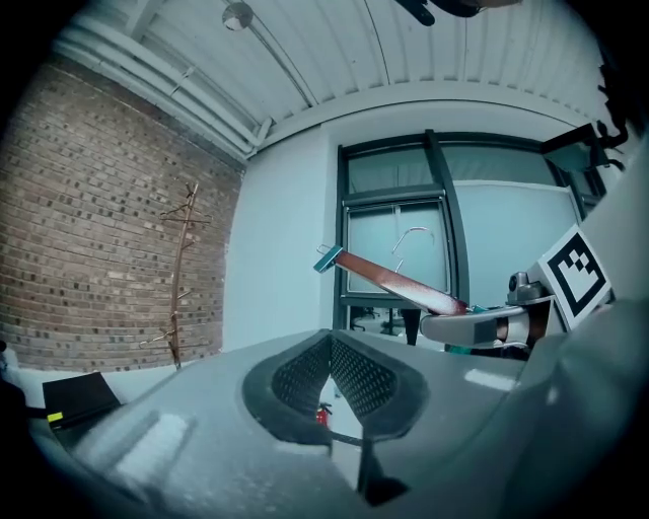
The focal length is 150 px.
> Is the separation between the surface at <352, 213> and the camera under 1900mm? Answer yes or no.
Yes.
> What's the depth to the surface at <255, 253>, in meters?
1.244m.
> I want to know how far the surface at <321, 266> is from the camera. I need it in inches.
10.0in.
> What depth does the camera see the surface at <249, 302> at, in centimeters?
118.2cm.
